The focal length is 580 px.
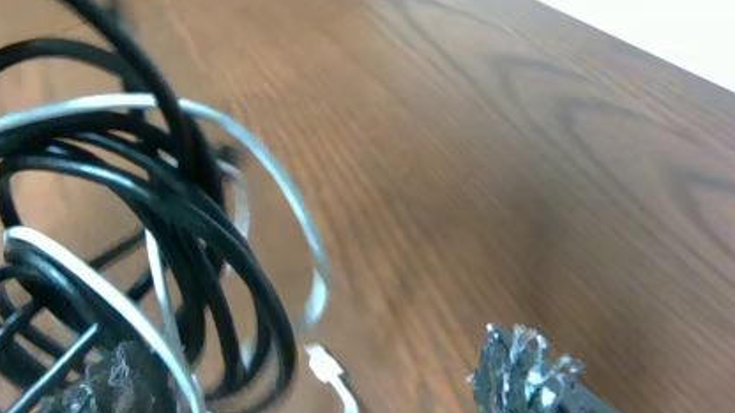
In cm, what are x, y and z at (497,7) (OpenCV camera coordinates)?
(14.1, -21.9, 64.3)

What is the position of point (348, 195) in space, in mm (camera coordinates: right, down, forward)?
(-17, -10, 473)

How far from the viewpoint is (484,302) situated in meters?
0.386

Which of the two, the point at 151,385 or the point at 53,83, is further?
the point at 53,83

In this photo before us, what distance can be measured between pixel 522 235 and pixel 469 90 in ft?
0.594

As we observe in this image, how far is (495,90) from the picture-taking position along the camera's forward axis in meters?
0.539

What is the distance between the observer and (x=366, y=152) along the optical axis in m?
0.507

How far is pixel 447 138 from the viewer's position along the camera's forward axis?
504 mm

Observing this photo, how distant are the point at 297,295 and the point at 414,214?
0.110 m

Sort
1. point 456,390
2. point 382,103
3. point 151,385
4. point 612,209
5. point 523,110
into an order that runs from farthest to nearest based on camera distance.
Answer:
point 382,103
point 523,110
point 612,209
point 456,390
point 151,385

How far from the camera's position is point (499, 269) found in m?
0.402

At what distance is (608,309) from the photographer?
0.370 meters

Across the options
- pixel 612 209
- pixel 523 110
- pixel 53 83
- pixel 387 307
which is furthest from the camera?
pixel 53 83

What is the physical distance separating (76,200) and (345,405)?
34.4 centimetres

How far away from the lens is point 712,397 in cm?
32.6

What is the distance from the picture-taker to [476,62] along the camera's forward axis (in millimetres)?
577

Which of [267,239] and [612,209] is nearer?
[612,209]

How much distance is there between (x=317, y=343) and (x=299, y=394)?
3.6 centimetres

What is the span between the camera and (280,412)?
0.352 metres

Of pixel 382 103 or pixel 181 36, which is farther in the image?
pixel 181 36

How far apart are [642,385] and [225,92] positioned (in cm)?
47.0

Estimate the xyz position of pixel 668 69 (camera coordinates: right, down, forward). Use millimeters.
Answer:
(257, -119, 522)

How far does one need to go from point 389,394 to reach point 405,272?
9.0cm
